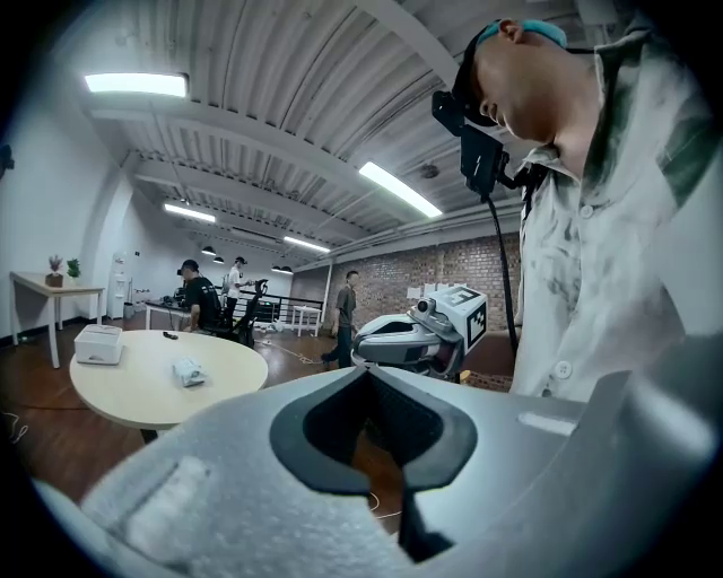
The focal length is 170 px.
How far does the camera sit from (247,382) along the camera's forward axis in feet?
1.979

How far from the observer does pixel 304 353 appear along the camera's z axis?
3063 millimetres

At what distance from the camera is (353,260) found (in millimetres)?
4981

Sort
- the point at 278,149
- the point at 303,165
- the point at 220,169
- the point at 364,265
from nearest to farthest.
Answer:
the point at 278,149 → the point at 303,165 → the point at 220,169 → the point at 364,265

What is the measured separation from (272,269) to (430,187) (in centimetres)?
481.0

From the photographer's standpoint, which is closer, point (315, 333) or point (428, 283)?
point (428, 283)

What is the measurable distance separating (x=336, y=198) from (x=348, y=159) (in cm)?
103.4

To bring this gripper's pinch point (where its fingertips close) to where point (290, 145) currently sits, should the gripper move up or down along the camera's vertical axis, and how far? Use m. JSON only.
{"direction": "up", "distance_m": 1.682}

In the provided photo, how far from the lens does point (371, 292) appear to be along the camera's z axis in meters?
4.102

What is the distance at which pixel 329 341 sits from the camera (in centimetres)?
428.9

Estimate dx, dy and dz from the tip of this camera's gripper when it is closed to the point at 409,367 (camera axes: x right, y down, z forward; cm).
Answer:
(5.3, 5.4, 9.7)

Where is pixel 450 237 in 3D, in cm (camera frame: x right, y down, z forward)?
(148.4, -82.3, 266.2)

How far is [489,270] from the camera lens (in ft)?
6.919

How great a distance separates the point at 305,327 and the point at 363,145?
4.407 metres

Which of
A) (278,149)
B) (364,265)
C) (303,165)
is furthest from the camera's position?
(364,265)

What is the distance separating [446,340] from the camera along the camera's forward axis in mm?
195

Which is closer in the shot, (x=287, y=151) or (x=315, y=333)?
(x=287, y=151)

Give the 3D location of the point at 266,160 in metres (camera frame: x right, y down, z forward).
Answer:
(-1.424, -1.847, 1.982)

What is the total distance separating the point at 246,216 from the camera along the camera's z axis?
394.9 cm

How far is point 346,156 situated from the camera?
1886mm

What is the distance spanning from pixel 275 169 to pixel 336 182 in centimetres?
114.2

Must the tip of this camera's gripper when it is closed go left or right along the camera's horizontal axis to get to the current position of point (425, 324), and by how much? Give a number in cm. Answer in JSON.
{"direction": "right", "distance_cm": 8.1}

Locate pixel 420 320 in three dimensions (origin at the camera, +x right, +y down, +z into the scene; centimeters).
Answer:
(8.6, 5.1, 24.2)

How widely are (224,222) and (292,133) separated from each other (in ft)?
11.777

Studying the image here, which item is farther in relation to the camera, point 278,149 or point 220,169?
point 220,169

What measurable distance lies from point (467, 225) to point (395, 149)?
5.344ft

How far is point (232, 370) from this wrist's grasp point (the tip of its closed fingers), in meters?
0.907
